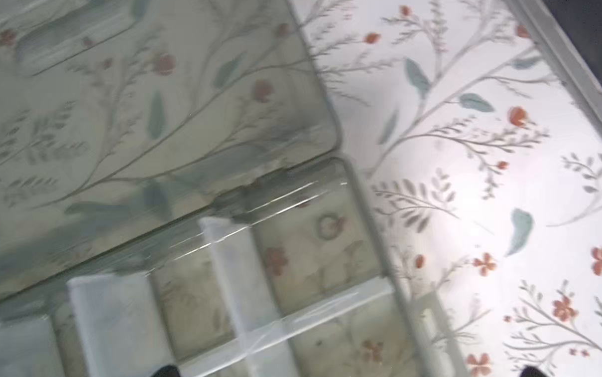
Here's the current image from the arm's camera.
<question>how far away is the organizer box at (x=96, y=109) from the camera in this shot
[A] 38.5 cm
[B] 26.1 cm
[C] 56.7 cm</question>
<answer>B</answer>
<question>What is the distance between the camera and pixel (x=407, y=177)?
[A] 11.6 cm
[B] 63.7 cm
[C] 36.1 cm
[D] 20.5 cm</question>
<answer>D</answer>
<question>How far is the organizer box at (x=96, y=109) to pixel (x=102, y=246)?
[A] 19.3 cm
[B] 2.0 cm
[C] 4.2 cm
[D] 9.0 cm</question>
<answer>D</answer>
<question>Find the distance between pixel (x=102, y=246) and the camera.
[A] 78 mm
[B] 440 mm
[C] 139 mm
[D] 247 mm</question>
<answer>D</answer>
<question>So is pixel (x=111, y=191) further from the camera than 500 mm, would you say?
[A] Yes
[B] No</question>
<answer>B</answer>
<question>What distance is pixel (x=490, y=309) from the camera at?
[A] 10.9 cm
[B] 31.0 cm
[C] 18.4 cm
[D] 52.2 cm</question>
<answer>C</answer>
